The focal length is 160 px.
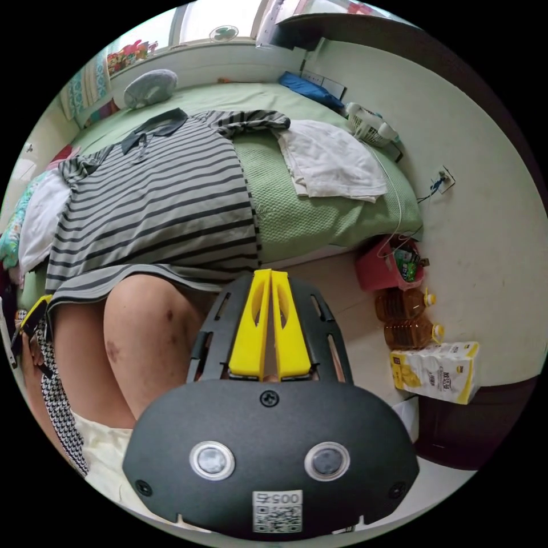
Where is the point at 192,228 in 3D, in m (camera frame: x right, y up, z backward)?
(-0.152, 0.092, -0.257)

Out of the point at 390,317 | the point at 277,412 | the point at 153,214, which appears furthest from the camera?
the point at 390,317

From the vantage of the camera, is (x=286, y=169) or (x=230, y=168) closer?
(x=230, y=168)

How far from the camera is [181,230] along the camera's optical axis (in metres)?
0.253

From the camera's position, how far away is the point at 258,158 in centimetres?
32.4

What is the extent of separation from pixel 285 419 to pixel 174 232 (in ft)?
1.023

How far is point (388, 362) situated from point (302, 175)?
104.2 centimetres

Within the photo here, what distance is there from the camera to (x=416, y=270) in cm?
54.3

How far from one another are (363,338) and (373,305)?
196mm

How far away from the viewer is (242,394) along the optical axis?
45 millimetres

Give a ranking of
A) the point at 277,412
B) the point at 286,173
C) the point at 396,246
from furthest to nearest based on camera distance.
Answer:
the point at 396,246 > the point at 286,173 > the point at 277,412

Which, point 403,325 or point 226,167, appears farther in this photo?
point 403,325

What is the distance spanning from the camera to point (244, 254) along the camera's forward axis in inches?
12.09

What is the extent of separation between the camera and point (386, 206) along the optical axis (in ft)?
1.223

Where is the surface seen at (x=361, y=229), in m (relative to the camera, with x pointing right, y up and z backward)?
(0.222, 0.128, -0.366)

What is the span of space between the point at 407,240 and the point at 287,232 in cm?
55.2

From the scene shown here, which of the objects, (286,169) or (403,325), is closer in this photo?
(286,169)

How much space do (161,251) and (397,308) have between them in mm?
943

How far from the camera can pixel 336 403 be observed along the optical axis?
42 millimetres

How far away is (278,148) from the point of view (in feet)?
1.146

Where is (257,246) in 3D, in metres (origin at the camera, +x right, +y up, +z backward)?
(-0.036, 0.064, -0.311)

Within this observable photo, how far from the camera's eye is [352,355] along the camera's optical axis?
27.67 inches

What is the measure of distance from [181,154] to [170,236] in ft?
0.762
